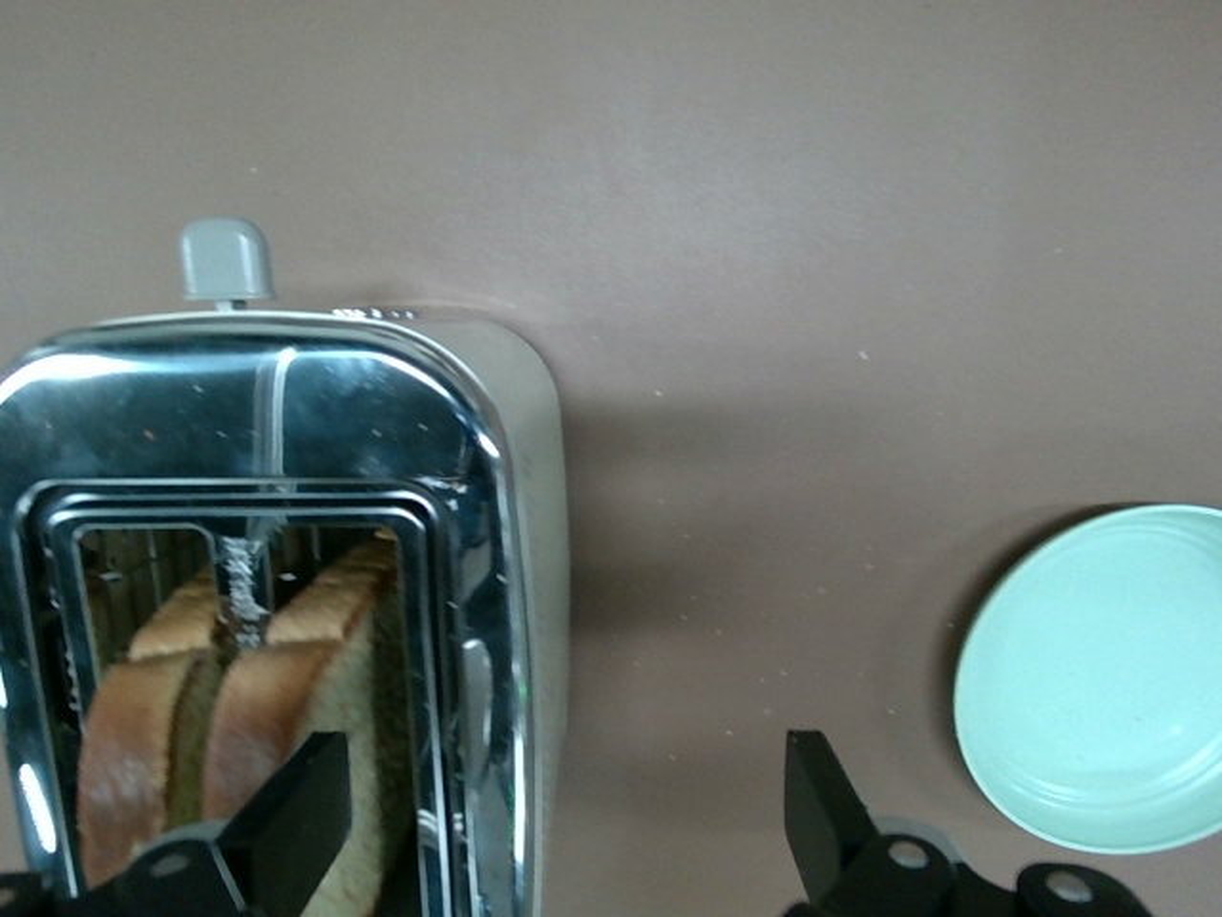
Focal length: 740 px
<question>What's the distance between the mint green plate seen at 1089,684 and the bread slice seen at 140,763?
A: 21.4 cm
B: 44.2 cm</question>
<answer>B</answer>
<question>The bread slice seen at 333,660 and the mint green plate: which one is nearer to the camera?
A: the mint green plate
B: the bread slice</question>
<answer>B</answer>
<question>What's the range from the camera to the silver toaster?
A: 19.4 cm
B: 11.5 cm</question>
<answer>A</answer>
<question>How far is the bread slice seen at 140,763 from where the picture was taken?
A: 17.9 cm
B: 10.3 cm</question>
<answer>A</answer>
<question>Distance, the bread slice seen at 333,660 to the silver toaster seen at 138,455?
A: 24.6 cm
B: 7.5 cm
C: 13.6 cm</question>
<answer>B</answer>
